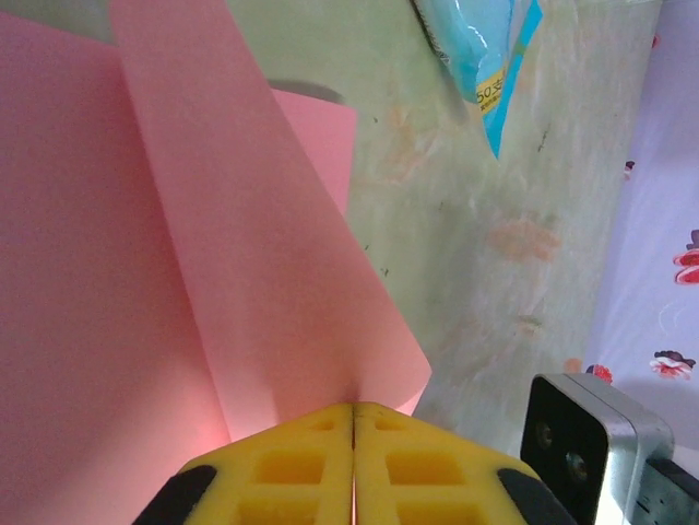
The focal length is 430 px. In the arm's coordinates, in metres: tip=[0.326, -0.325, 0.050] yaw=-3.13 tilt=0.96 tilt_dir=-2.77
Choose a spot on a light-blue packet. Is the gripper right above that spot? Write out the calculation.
Light-blue packet: pixel (478, 37)
Going straight down, the gripper lands at: (335, 388)
Offset right in the image ≈ 0.079 m
Offset up in the image ≈ 0.092 m
Image right, in the arm's axes = (cos(yaw), sin(yaw)) = (cos(-3.13), sin(-3.13)) = (-1.000, -0.012)
Image up, in the arm's axes = (-sin(yaw), cos(yaw)) = (0.012, -1.000)
Move = offset right × image right + offset up × image up = 0.079 × (-1.000, -0.012) + 0.092 × (0.012, -1.000) = (-0.078, -0.093) m
Target = tip + move = (0.326, -0.325) + (-0.078, -0.093) = (0.248, -0.418) m
Distance to move = √((-0.078)² + (-0.093)²) = 0.121 m
Lined up (within 0.02 m)? 0.121 ≥ 0.02, so no
